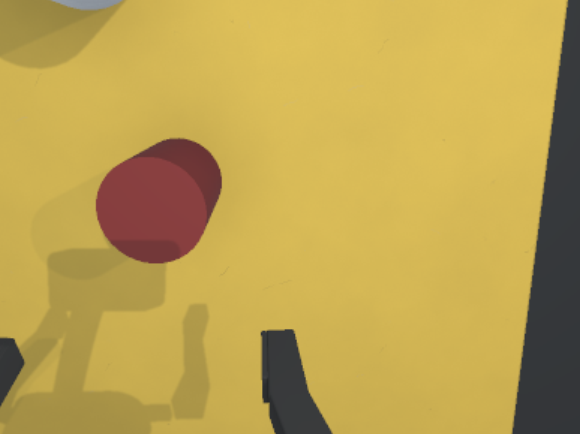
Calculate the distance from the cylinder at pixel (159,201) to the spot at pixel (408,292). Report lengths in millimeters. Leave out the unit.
162

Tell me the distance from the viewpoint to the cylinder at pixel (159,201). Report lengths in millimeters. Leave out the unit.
182

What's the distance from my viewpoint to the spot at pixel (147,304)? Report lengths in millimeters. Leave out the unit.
264

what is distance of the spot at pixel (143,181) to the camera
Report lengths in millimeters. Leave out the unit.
179

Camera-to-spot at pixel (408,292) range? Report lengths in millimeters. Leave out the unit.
269

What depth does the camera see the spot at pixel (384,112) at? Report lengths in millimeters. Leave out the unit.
238

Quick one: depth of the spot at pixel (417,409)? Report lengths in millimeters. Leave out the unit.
295

